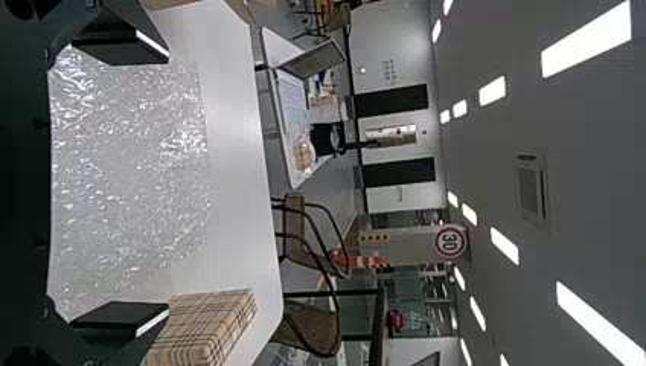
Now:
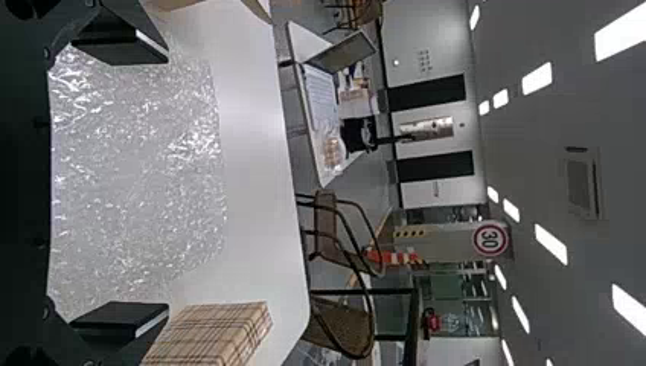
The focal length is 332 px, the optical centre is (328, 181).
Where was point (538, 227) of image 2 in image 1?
[494, 231]
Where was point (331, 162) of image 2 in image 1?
[301, 165]
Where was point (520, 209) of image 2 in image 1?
[477, 213]
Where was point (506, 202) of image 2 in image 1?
[465, 206]
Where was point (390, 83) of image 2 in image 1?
[357, 90]
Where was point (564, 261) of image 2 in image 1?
[516, 262]
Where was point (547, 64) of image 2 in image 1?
[501, 78]
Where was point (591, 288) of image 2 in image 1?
[539, 286]
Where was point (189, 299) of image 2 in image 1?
[178, 288]
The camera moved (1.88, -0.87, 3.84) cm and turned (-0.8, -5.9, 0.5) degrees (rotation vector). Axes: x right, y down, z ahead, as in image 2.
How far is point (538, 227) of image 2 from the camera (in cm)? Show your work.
Match in image 1: (494, 231)
Lens distortion: small
With the camera's turn undone = (494, 231) rotated by (0.8, 5.9, -0.5) degrees = (539, 227)
Shift in x = 539 - 538 = 1 px, too small to triangulate
Depth: about 520.5 cm
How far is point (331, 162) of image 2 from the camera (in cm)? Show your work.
Match in image 1: (301, 165)
Lens distortion: small
With the camera's turn undone = (301, 165) rotated by (0.8, 5.9, -0.5) degrees = (335, 160)
Shift in x = 335 - 331 = 4 px, too small to triangulate
Depth: about 128.2 cm
